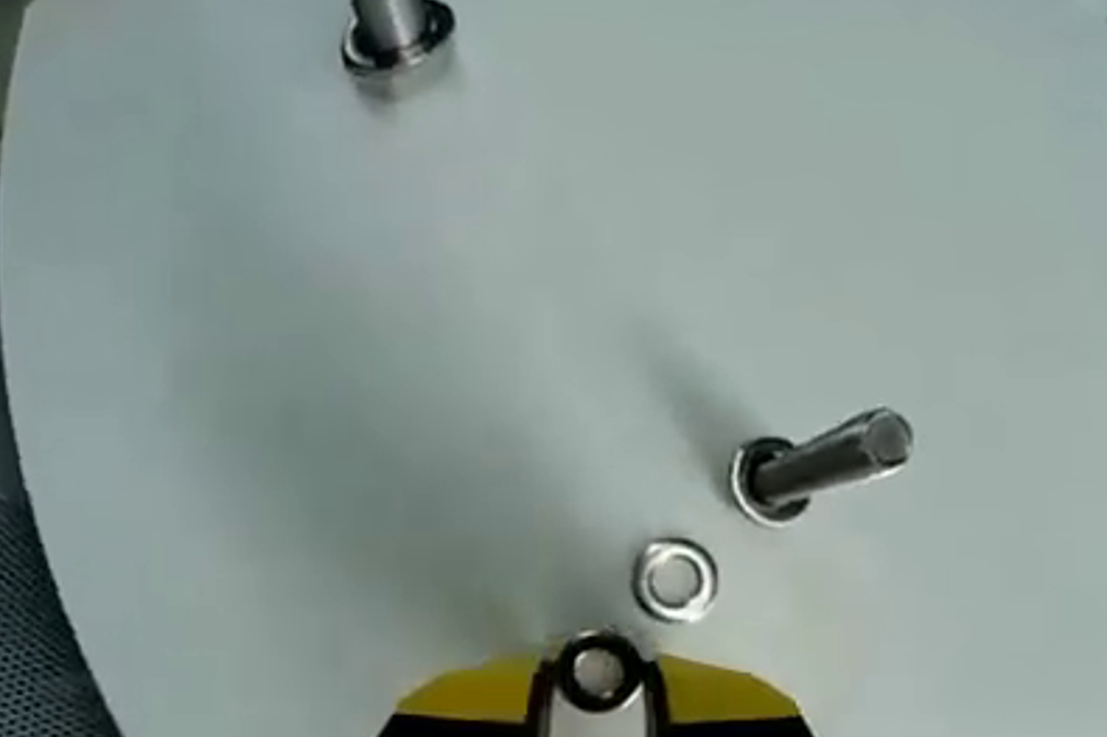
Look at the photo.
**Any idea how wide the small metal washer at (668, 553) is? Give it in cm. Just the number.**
1.8

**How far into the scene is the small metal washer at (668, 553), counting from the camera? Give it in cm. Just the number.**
12.6

